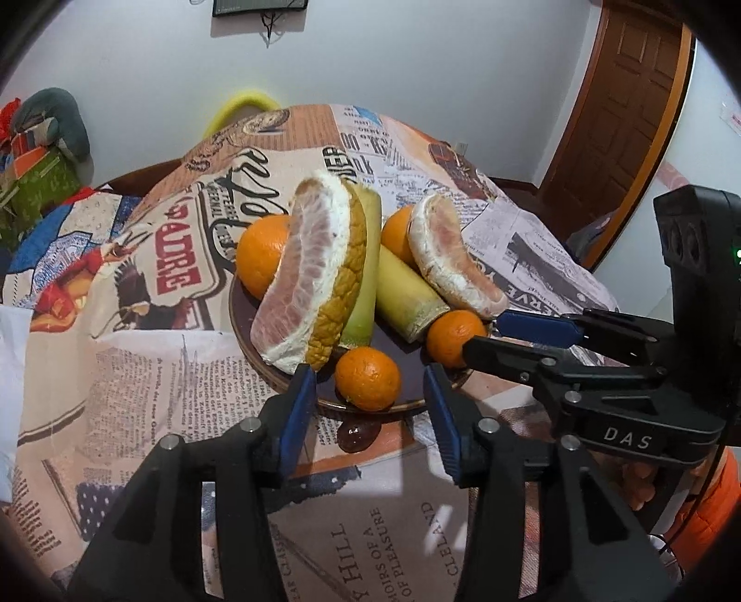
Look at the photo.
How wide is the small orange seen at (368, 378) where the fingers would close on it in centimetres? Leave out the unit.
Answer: 3.4
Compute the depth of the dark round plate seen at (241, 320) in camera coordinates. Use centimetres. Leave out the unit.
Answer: 17.1
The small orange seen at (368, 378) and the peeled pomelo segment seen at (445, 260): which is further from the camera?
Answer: peeled pomelo segment
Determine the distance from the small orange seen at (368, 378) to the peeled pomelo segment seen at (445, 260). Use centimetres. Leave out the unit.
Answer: 9.7
